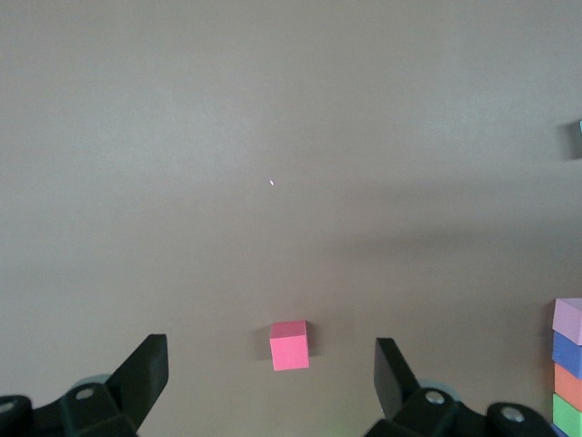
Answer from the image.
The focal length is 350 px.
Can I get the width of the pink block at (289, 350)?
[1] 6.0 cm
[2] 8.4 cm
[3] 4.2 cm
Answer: 1
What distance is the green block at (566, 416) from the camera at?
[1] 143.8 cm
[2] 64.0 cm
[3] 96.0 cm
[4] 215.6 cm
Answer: 2
